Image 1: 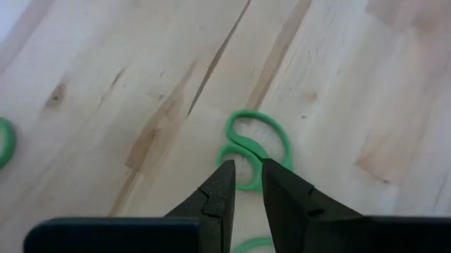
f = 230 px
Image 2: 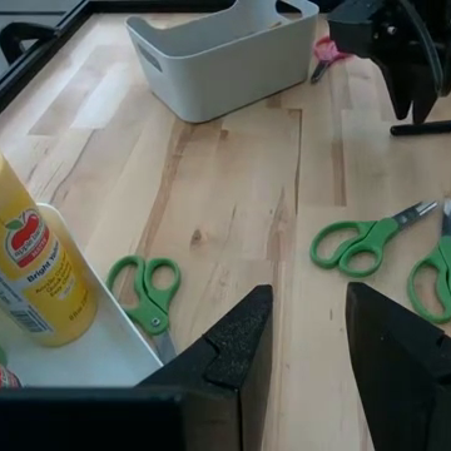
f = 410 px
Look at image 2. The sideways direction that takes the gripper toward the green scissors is right.
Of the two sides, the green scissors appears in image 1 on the left.
